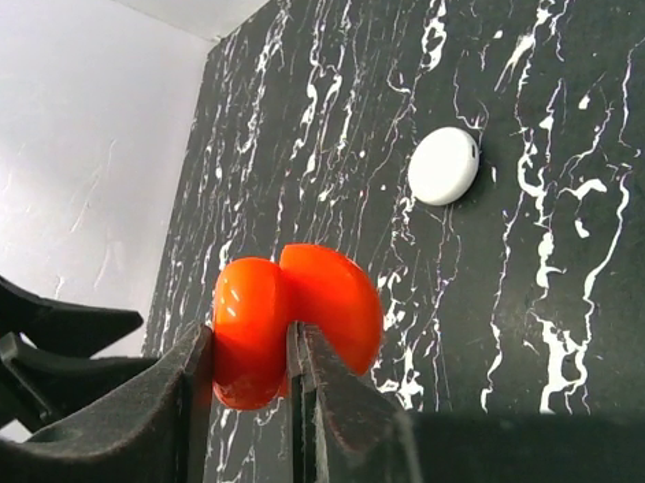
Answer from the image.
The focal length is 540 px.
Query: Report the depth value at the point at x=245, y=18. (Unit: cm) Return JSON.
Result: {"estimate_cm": 79.6}
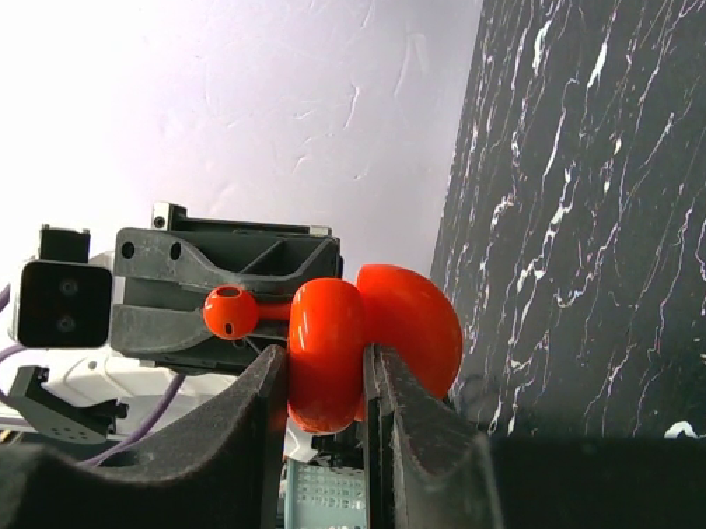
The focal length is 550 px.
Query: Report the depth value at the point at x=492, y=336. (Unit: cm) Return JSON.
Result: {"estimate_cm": 48.3}
